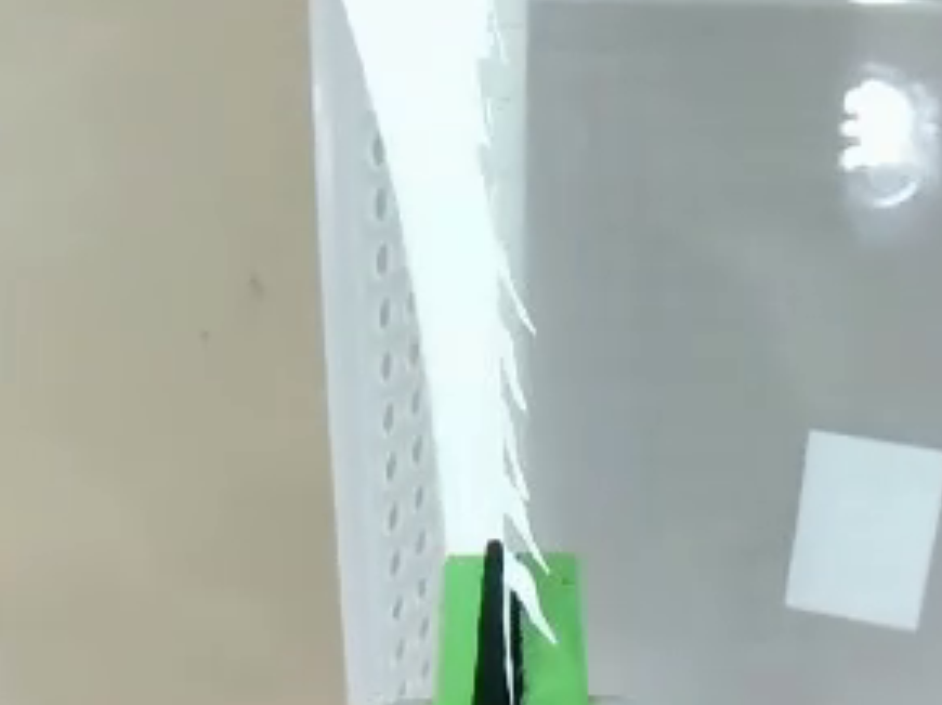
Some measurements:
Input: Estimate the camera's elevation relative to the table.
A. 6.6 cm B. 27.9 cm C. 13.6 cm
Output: B. 27.9 cm
